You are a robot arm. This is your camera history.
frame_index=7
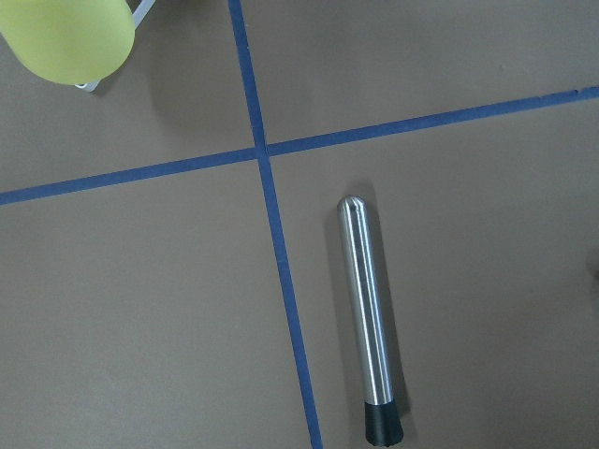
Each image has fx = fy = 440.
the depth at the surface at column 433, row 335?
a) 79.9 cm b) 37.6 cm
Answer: b)
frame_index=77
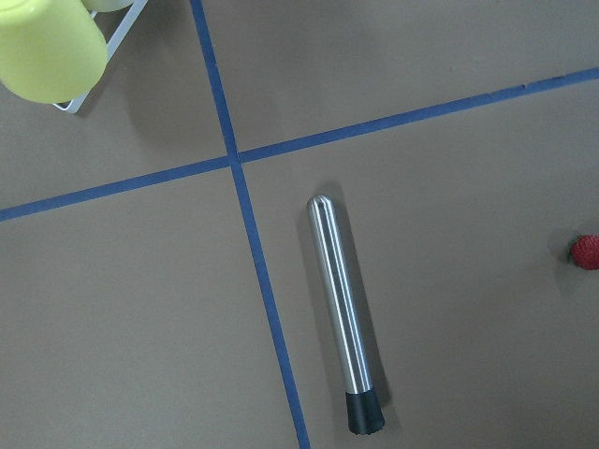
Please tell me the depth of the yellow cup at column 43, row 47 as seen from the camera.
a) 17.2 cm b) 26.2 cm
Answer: b)
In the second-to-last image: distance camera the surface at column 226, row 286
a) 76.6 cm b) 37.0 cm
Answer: b)
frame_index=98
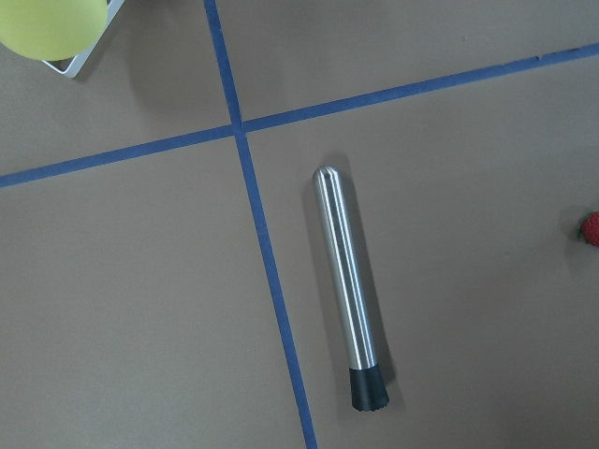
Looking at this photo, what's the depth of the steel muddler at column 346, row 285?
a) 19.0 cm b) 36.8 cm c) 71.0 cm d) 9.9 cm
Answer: b)
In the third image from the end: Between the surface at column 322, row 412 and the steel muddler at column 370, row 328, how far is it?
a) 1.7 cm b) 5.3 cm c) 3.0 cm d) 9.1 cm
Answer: d)
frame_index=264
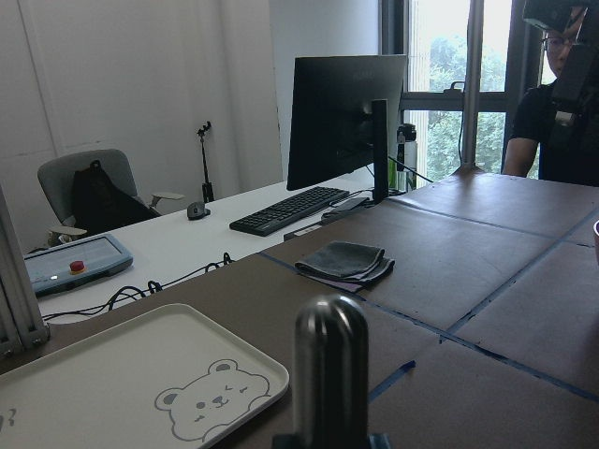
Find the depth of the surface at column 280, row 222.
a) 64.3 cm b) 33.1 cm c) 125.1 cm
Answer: c)
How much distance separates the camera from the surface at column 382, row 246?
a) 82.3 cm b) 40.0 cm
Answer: a)
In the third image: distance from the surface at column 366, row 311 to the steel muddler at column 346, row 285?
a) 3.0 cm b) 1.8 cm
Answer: a)
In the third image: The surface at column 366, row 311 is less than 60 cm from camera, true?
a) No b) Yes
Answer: b)
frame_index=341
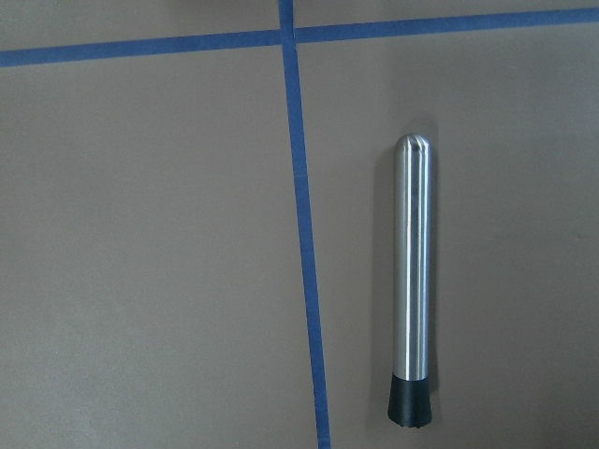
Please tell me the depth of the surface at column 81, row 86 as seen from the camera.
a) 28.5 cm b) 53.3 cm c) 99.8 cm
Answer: a)
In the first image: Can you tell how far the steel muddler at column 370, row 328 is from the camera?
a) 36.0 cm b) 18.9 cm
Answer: a)
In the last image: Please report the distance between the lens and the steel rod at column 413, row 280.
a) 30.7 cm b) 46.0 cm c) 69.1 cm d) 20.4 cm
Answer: a)
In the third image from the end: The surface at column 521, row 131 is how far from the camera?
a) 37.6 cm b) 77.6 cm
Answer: a)
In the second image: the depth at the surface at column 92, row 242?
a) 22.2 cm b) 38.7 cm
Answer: b)
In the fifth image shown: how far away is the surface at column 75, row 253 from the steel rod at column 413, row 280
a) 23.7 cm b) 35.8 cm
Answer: a)
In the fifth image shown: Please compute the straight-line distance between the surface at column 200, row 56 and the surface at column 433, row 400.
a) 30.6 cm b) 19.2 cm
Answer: a)
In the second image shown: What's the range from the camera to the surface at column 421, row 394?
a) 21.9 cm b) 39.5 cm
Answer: b)
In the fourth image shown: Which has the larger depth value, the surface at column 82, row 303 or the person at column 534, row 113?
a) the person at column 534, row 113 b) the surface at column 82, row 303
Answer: a)
